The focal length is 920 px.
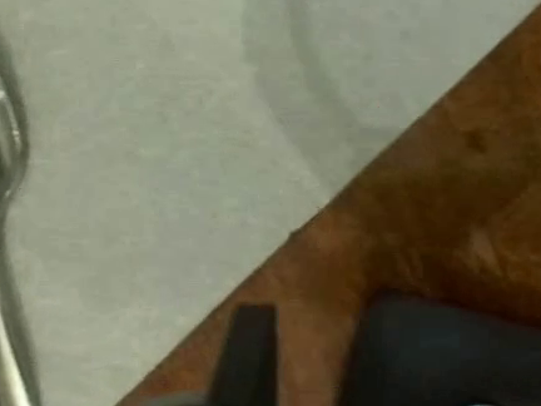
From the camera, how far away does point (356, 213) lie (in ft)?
1.008

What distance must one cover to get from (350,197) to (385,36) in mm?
54

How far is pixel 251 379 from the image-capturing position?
0.424ft

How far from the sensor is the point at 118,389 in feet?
1.042

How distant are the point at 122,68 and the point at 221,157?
44 mm

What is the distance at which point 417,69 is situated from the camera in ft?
0.995

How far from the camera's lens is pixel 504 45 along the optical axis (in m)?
0.300

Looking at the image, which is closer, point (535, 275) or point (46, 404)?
point (535, 275)

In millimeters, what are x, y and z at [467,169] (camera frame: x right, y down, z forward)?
(66, -11, 302)

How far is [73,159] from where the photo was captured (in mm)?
317

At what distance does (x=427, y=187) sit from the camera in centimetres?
30.4

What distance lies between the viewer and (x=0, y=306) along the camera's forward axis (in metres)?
0.312

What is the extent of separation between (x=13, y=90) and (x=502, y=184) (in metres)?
0.166

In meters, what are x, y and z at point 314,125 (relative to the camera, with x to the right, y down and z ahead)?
(0.015, -0.026, 0.308)

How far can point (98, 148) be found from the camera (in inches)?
12.45

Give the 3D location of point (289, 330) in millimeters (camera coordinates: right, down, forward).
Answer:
(7, 43, 310)

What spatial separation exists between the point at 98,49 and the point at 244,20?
50mm

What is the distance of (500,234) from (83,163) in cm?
14.2

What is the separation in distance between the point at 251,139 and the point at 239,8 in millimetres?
43
